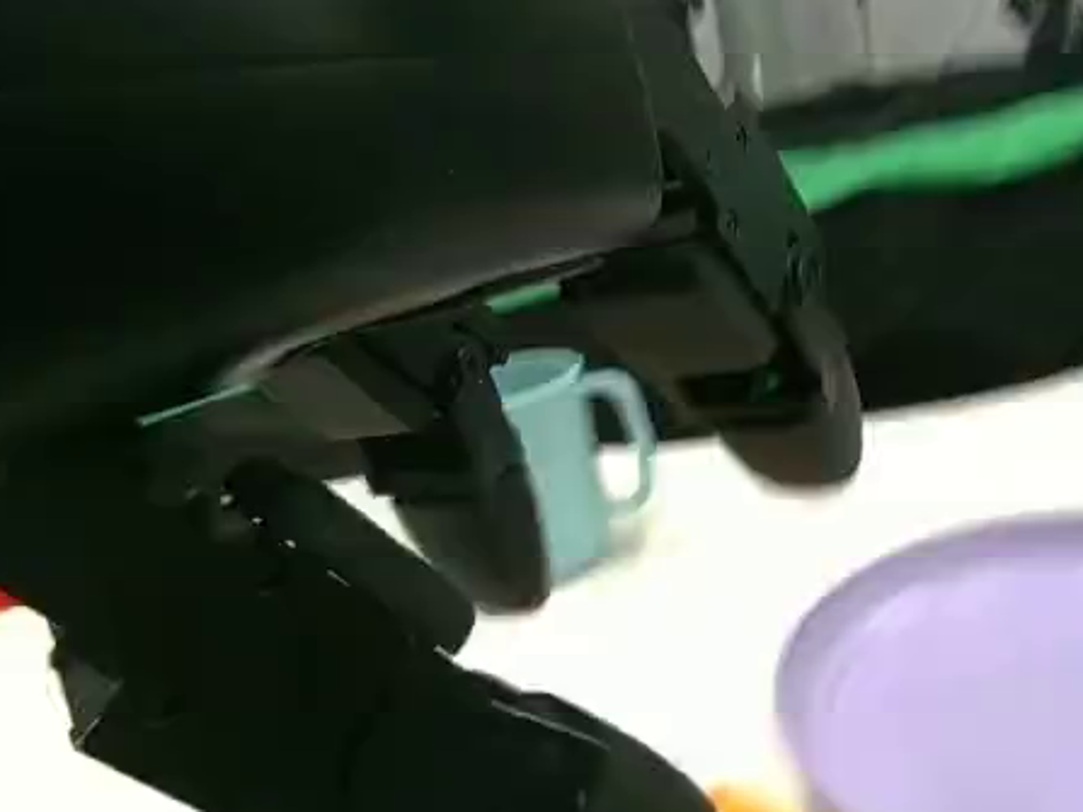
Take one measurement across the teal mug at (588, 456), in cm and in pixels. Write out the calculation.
Physical size: about 9.8 cm
Endpoints: (558, 349), (612, 537)
Size in the image = sqrt((612 - 558)^2 + (537 - 349)^2) = 196 px
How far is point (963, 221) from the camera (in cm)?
80.8
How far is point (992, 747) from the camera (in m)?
0.304
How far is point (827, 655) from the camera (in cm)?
34.4
